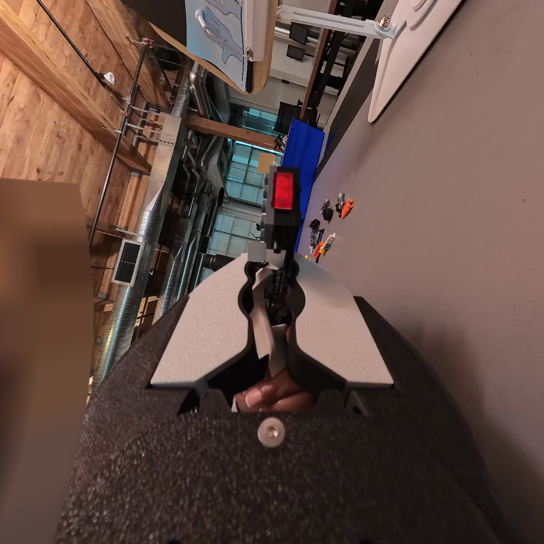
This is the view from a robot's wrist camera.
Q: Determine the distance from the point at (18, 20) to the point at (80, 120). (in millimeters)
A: 1161 millimeters
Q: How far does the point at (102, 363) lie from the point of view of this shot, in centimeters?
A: 348.6 centimeters
